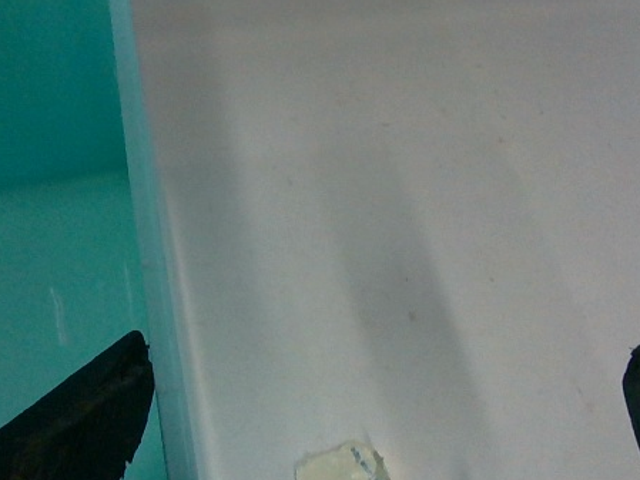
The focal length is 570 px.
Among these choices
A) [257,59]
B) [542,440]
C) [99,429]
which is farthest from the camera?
[257,59]

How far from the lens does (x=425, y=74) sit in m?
0.250

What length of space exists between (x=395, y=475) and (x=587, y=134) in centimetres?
16.3

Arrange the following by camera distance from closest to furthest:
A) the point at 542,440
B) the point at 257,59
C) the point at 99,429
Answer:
the point at 99,429
the point at 542,440
the point at 257,59

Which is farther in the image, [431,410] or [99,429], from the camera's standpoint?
[431,410]

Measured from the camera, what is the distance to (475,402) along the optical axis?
0.184 m

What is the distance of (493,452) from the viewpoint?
0.582ft

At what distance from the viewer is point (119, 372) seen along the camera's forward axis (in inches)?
3.45

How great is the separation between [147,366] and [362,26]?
0.211m

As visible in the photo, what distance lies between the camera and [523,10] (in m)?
0.275

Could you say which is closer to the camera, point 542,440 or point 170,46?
point 542,440

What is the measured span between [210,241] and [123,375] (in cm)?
11.9

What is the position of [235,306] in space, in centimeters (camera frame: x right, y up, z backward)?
(-2.8, -2.2, -19.4)

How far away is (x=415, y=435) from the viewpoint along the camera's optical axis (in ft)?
0.586

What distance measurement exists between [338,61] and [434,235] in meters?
0.092

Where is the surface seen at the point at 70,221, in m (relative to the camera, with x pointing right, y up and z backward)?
(-0.086, 0.007, -0.201)

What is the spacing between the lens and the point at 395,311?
7.76 inches

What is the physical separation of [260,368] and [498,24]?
0.646ft

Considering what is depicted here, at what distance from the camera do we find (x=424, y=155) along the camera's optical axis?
0.751ft

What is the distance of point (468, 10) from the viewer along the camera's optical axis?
0.272m

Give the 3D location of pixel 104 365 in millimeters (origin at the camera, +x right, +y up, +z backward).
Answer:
(-32, -19, -89)

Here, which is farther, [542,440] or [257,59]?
[257,59]

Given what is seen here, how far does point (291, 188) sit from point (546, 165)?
0.345ft
